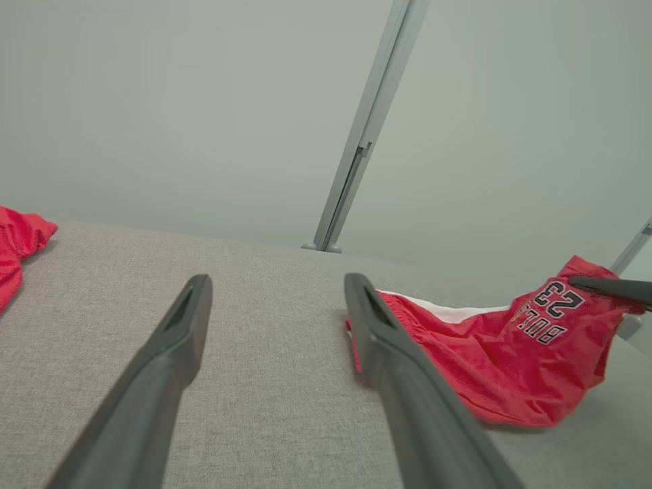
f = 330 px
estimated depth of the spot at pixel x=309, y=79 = 64.0 centimeters
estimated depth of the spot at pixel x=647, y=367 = 52.0 centimeters
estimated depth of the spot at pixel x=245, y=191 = 71.7 centimeters
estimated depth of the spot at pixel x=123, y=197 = 64.4 centimeters
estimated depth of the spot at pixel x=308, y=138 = 70.0 centimeters
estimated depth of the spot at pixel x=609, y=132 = 89.6 centimeters
